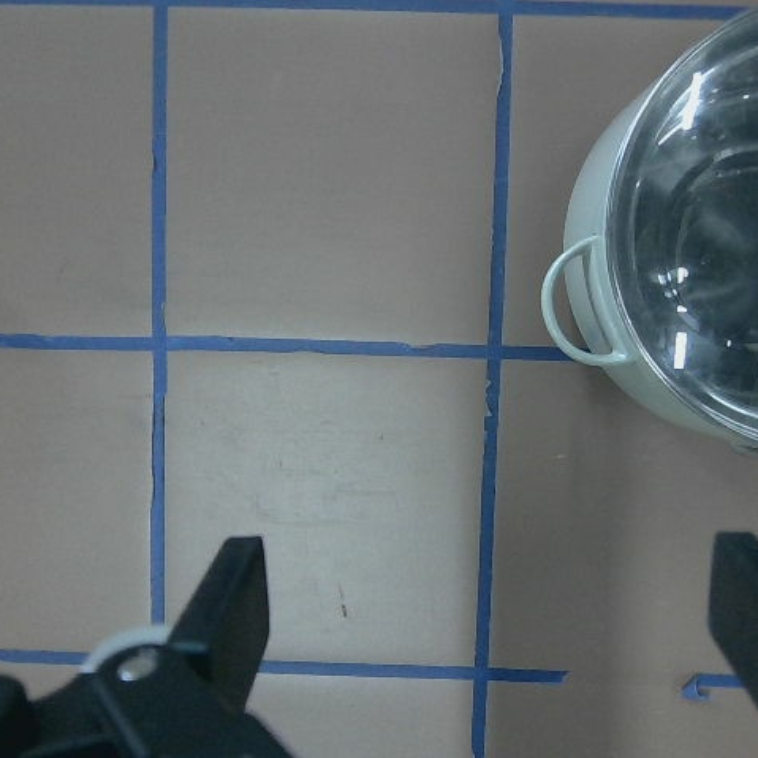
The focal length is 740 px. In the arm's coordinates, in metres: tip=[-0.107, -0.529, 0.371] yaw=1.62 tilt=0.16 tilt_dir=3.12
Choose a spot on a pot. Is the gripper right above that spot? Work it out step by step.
Pot: pixel (742, 260)
Spot straight below the gripper: (456, 404)
Offset right in the image ~ 0.170 m
Offset up in the image ~ 0.092 m
Image right, in the arm's axes = (cos(yaw), sin(yaw)) = (cos(1.62), sin(1.62)) = (-0.049, 0.999)
Image up, in the arm's axes = (-sin(yaw), cos(yaw)) = (-0.999, -0.049)
Move = offset right * image right + offset up * image up = 0.170 * (-0.049, 0.999) + 0.092 * (-0.999, -0.049) = (-0.100, 0.165) m
New position = tip + move = (-0.107, -0.529) + (-0.100, 0.165) = (-0.207, -0.364) m
Distance to move = sqrt((-0.100)**2 + 0.165**2) = 0.193 m
Lined up (within 0.02 m)? 0.193 >= 0.02, so no
